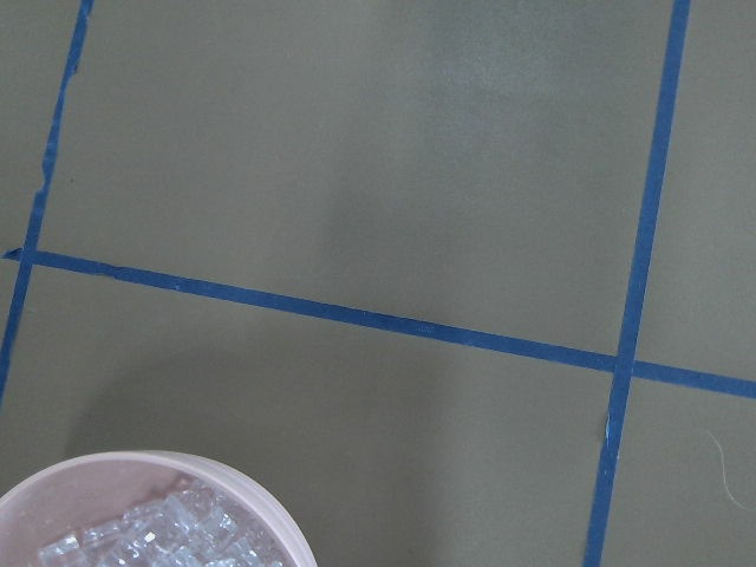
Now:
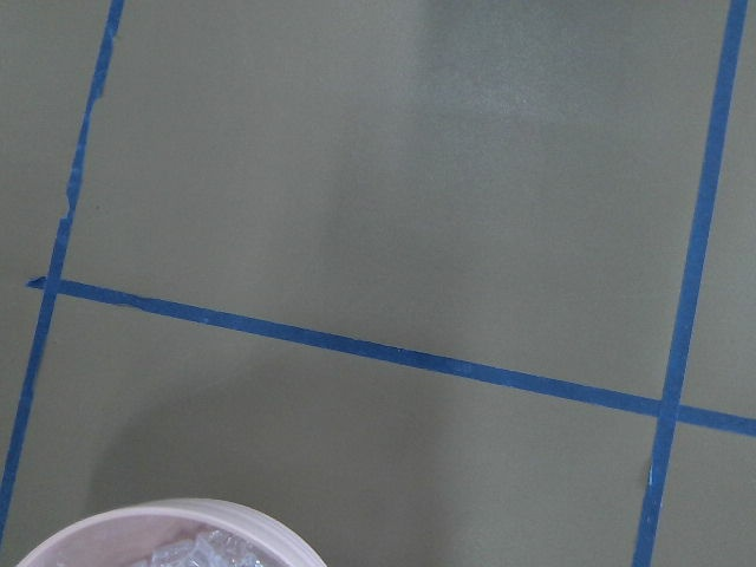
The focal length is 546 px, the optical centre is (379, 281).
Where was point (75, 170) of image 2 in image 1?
[50, 145]
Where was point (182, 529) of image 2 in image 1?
[153, 488]
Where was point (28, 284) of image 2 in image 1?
[5, 255]
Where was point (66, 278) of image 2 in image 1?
[42, 249]
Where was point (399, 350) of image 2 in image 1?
[365, 312]
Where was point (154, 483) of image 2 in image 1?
[127, 447]
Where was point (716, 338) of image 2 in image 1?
[668, 295]
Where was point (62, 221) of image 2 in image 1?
[37, 194]
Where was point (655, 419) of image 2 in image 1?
[611, 375]
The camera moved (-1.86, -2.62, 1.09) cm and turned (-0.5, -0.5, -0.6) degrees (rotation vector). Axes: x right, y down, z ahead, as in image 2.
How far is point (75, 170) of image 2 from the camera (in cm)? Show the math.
Match in image 1: (50, 145)
Lens distortion: small
With the camera's turn undone = (50, 145) rotated by (0.5, 0.5, 0.6) degrees = (57, 137)
Disparity in y = 137 - 170 = -33 px
Pixels from centre = 137 - 281 = -144 px
Depth = (focal length * move down - pixels from centre * move ahead) / disparity = (546 * (-2.62) - (-144) * 1.09) / (-33) = (-1430.52 - (-156.96)) / (-33) = -1273.56 / (-33) = 38.6 cm
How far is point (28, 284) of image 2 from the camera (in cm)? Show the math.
Match in image 1: (5, 255)
Lens distortion: small
With the camera's turn undone = (5, 255) rotated by (0.5, 0.5, 0.6) degrees = (12, 247)
Disparity in y = 247 - 284 = -37 px
Pixels from centre = 247 - 281 = -34 px
Depth = (focal length * move down - pixels from centre * move ahead) / disparity = (546 * (-2.62) - (-34) * 1.09) / (-37) = (-1430.52 - (-37.06)) / (-37) = -1393.46 / (-37) = 37.7 cm
